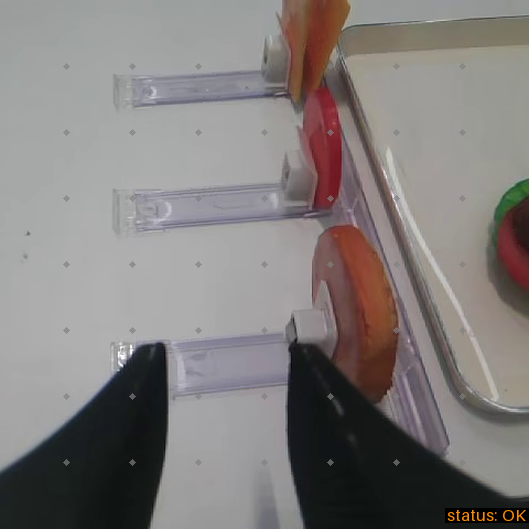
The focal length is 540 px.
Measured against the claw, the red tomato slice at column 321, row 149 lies right.
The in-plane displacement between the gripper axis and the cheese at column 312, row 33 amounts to seven centimetres to the right and seven centimetres up.
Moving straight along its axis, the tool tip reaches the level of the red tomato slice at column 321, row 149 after twenty-five centimetres.
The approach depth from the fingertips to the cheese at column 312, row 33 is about thirty-six centimetres.
